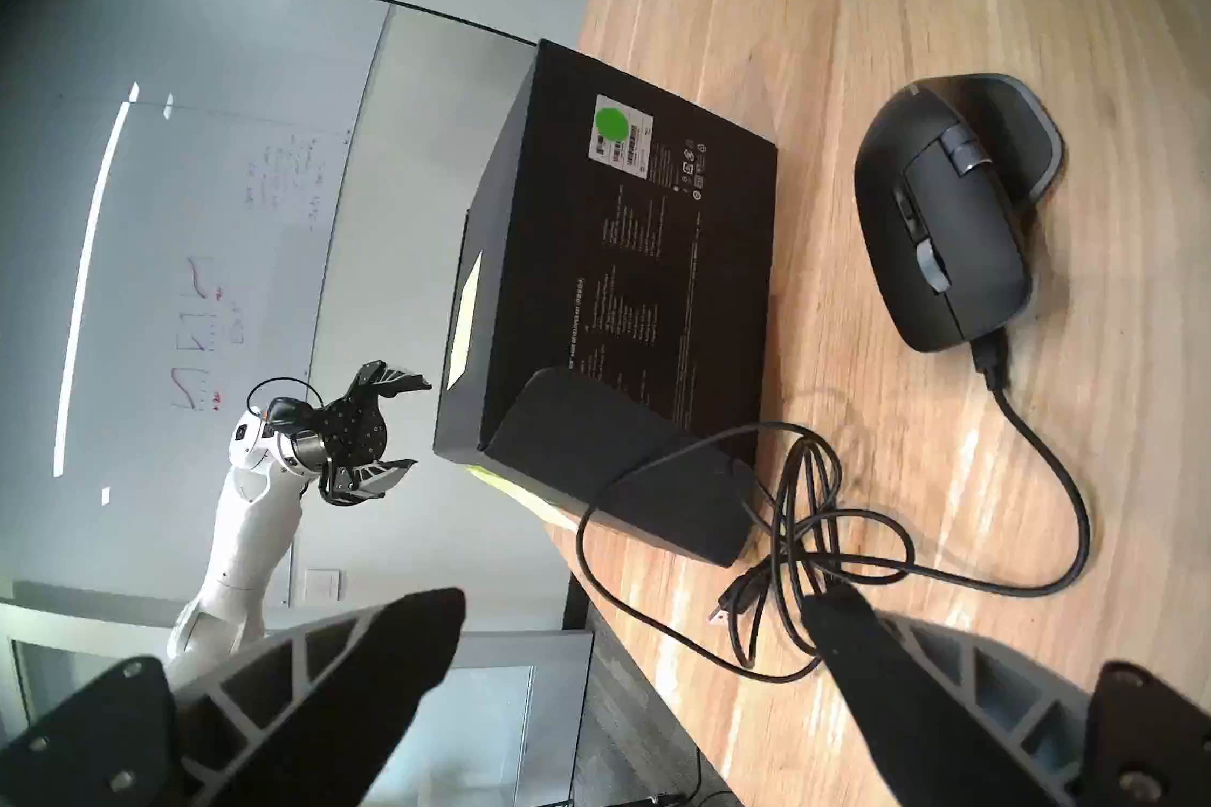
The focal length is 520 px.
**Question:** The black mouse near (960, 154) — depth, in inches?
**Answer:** 6.1 inches

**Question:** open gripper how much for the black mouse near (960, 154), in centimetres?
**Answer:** 6.6 centimetres

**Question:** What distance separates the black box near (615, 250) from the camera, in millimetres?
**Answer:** 259 millimetres

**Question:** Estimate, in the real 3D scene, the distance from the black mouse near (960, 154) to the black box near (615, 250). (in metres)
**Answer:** 0.157 metres

